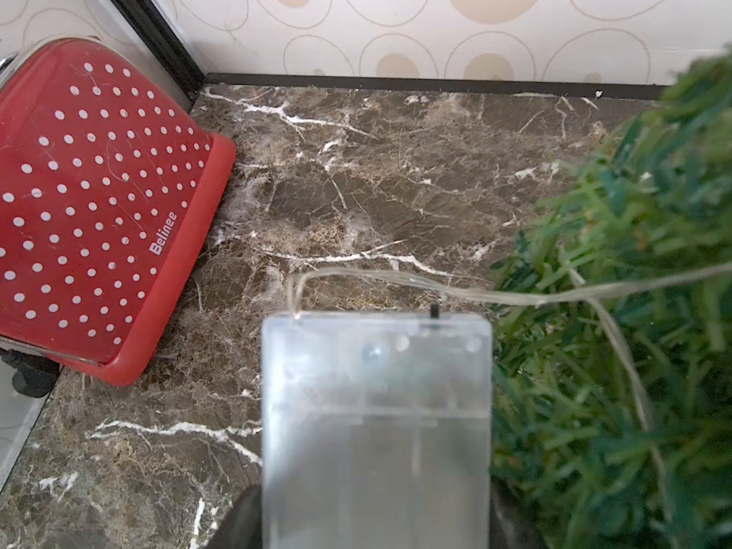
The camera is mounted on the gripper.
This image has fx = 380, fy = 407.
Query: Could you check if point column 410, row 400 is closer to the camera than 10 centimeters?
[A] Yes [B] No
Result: [A] Yes
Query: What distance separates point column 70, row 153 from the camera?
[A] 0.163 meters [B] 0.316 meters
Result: [B] 0.316 meters
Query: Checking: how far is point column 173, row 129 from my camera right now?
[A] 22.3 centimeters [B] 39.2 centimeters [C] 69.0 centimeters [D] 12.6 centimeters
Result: [B] 39.2 centimeters
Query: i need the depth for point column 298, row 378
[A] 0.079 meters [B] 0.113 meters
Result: [A] 0.079 meters
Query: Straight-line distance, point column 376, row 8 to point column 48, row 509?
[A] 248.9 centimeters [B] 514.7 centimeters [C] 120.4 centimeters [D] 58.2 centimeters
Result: [D] 58.2 centimeters
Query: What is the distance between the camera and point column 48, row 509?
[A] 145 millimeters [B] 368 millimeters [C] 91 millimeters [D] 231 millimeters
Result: [B] 368 millimeters
